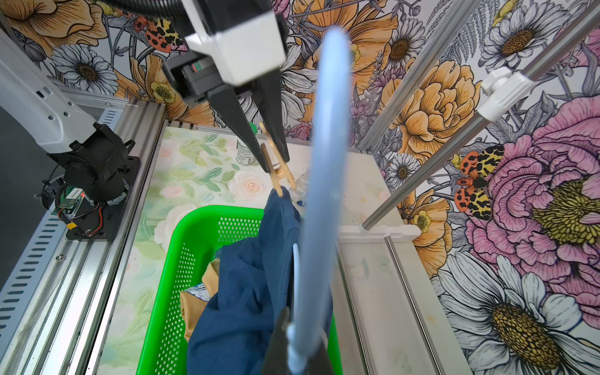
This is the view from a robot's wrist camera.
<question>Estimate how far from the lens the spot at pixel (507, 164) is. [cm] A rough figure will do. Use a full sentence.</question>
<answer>Looking through the camera, the spot at pixel (507, 164) is about 44 centimeters away.</answer>
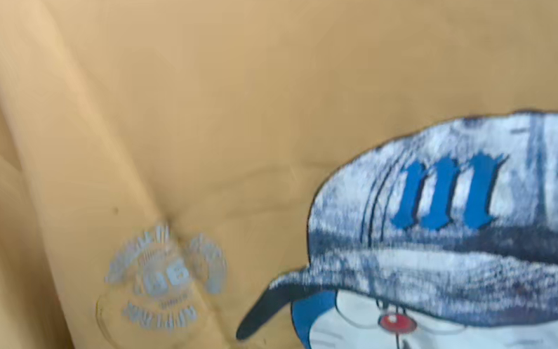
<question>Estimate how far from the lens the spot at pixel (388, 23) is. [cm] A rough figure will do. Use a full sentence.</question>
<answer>Looking through the camera, the spot at pixel (388, 23) is about 16 centimeters away.</answer>
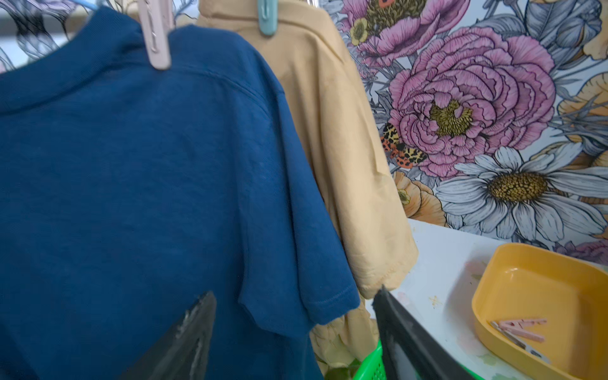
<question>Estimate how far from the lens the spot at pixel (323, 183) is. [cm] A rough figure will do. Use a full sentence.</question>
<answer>Looking through the camera, the spot at pixel (323, 183) is about 19 centimeters away.</answer>
